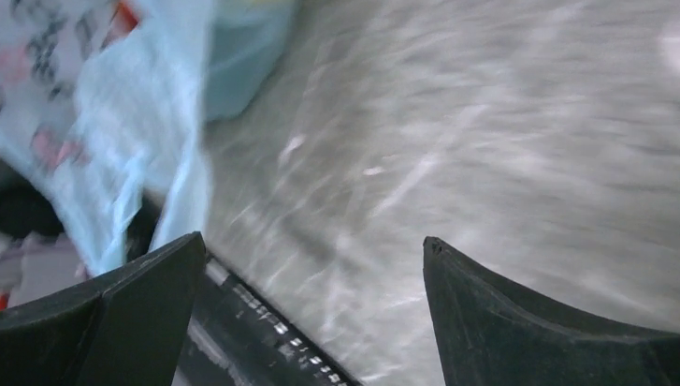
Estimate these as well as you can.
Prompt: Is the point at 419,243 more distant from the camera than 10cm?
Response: yes

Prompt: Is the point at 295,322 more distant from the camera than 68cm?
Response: no

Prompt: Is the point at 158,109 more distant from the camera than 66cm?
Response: no

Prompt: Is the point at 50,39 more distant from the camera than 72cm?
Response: no

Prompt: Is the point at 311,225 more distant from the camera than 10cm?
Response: yes

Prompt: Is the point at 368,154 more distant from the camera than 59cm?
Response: no

